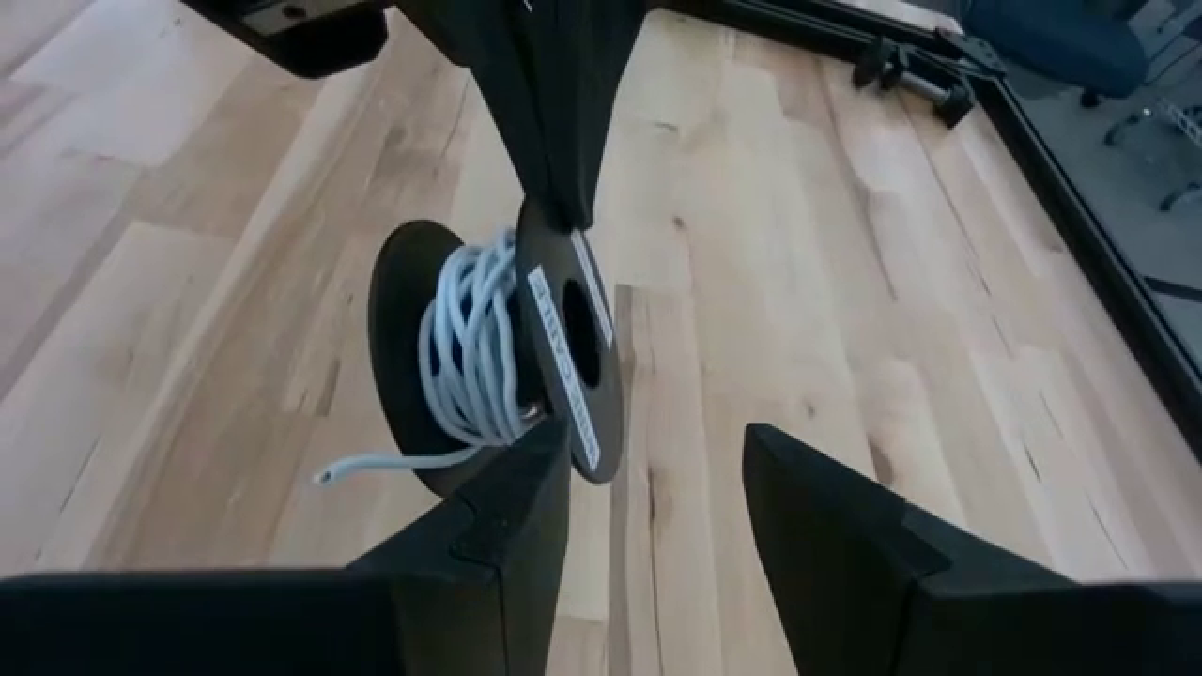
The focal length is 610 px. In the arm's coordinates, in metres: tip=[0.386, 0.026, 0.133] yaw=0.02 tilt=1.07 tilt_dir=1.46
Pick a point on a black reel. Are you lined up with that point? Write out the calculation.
Black reel: at (562, 357)
Where the gripper would land if lowered straight down: (544, 638)
Offset right in the picture ≈ -0.018 m, ignoring height (the point only appears right of the landing spot because of the viewpoint)
Offset up in the picture ≈ 0.021 m
Picture right, in the arm's axes = (cos(yaw), sin(yaw)) = (cos(0.02), sin(0.02)) = (1.000, 0.020)
Picture up, in the arm's axes = (-sin(yaw), cos(yaw)) = (-0.020, 1.000)
Move = offset right × picture right + offset up × picture up = -0.018 × (1.000, 0.020) + 0.021 × (-0.020, 1.000) = (-0.018, 0.021) m
Goal = tip + move = (0.386, 0.026) + (-0.018, 0.021) = (0.368, 0.047) m
Distance to move = √((-0.018)² + 0.021²) = 0.028 m
Lined up (within 0.02 m)? 0.028 ≥ 0.02, so no
